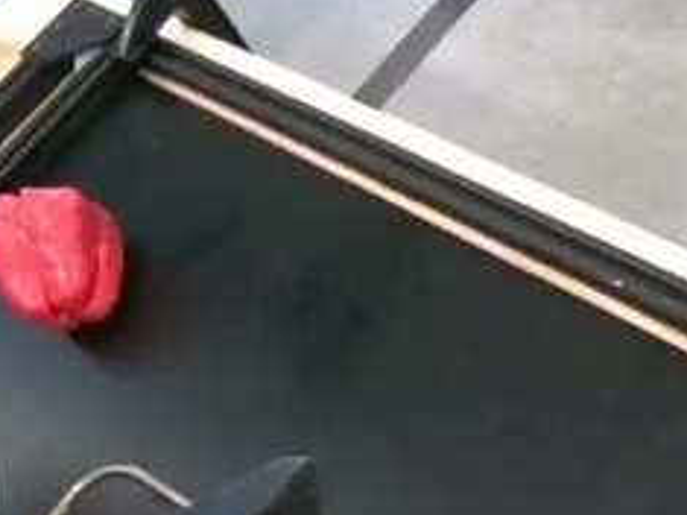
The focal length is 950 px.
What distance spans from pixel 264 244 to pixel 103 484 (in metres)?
0.159

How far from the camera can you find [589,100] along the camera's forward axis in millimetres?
1589

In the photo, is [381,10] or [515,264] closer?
[515,264]

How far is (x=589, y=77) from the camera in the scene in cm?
161.6

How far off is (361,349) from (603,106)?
1.175 metres

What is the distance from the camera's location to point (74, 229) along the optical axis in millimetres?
581

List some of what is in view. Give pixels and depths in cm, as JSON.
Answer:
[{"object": "red pepper", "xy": [48, 258], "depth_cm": 57.3}]

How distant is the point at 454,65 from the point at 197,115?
1.154 metres

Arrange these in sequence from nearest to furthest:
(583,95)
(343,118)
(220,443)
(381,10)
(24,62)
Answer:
1. (220,443)
2. (343,118)
3. (24,62)
4. (583,95)
5. (381,10)

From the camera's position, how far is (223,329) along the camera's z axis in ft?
1.858

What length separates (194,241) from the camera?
0.612 metres

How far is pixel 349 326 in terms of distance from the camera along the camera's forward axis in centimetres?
53.1

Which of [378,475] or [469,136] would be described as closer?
[378,475]

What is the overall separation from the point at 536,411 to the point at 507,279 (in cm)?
8.0

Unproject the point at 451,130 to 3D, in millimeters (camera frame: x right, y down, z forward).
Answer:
(191, -219, 1680)

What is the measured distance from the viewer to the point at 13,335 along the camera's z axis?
2.080ft

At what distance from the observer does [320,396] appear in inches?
20.24

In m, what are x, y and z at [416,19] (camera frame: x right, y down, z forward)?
(0.145, -0.445, 1.863)
